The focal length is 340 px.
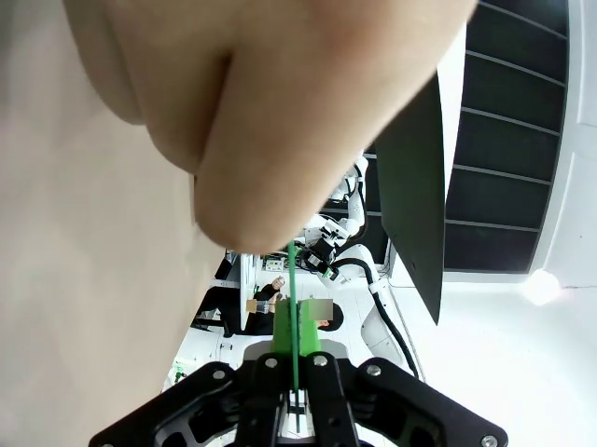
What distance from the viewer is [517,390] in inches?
119.70

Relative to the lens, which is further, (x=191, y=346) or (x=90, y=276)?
(x=191, y=346)

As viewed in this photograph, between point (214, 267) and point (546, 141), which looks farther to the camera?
point (546, 141)

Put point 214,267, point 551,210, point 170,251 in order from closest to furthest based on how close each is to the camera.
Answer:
point 170,251
point 214,267
point 551,210

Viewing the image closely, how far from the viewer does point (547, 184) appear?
459.1 centimetres

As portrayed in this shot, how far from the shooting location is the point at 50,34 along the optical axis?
0.603ft

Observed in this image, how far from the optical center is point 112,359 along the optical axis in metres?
0.33

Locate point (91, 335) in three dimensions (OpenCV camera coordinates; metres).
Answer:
(-0.214, 0.111, 0.293)

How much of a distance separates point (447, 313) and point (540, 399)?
1900 millimetres

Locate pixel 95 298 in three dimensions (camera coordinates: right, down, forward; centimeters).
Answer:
(-21.1, 7.3, 30.4)

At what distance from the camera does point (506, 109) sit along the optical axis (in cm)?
414.0

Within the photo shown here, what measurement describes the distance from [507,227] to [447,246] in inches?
46.15

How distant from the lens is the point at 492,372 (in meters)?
3.35

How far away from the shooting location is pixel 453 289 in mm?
5003

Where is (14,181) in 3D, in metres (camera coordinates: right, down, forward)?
(-0.204, -0.034, 0.180)

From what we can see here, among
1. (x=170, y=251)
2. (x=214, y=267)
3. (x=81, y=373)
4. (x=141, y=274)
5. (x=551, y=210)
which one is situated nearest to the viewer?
(x=81, y=373)

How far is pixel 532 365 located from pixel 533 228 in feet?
8.54

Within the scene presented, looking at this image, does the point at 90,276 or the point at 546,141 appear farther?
the point at 546,141

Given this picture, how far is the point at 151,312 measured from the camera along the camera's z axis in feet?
1.49

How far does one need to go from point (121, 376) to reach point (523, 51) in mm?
5704

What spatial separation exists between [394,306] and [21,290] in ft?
15.80

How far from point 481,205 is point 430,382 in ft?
9.49

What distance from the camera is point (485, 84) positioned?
4010mm
